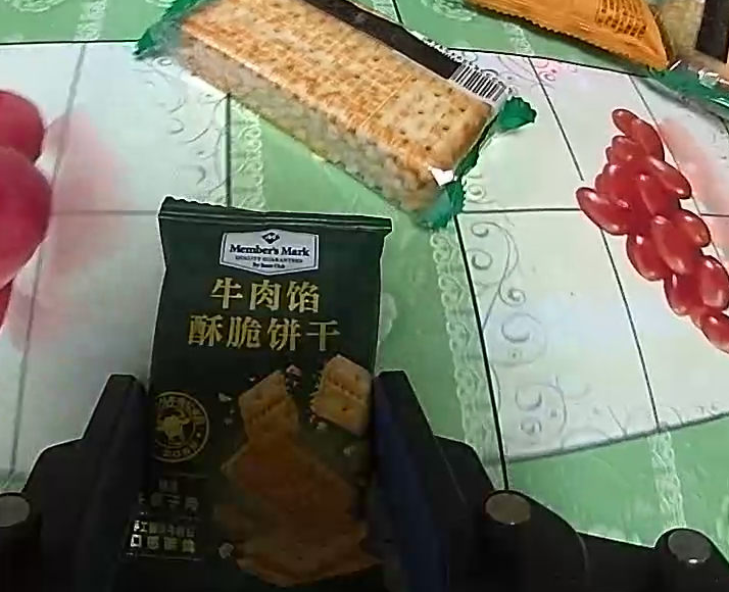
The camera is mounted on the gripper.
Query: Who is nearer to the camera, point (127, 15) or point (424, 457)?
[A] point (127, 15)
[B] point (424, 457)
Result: [B] point (424, 457)
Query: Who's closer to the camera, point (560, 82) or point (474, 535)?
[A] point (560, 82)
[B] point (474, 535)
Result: [B] point (474, 535)
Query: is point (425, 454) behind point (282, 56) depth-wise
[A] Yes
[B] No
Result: [B] No
